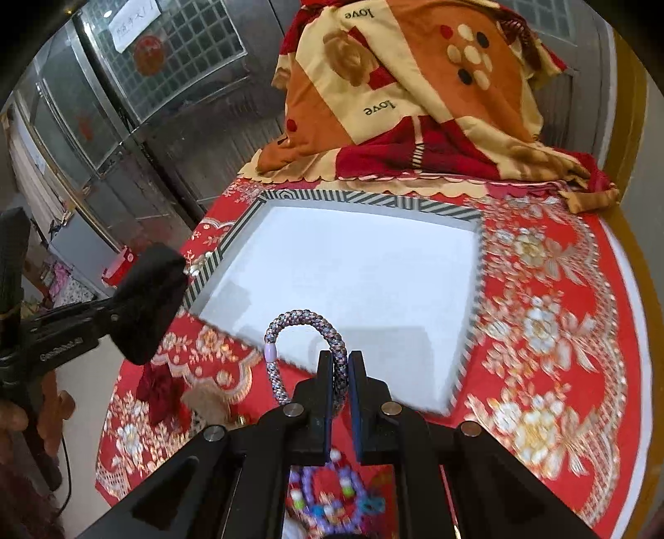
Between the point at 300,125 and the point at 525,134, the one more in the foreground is the point at 525,134.
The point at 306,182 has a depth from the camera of 43.1cm.
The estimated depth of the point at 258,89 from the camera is 53.2cm.
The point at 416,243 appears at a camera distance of 29.2cm.
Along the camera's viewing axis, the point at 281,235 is 36.1cm out.
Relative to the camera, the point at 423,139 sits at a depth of 37.6cm.
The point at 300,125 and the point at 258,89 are 30.8cm apart.
